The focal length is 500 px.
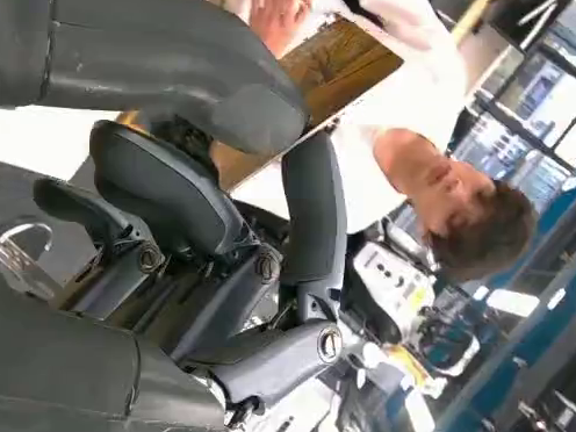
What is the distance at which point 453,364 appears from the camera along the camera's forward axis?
201.7 cm

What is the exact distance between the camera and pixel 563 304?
142.82 inches

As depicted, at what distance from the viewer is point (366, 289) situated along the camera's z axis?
1998 millimetres

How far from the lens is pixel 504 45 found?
2853 mm

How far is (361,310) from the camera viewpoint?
201.4 centimetres

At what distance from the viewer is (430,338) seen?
6.886 feet

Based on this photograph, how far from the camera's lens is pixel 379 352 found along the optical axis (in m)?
1.946

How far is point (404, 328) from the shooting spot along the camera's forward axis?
1969 millimetres
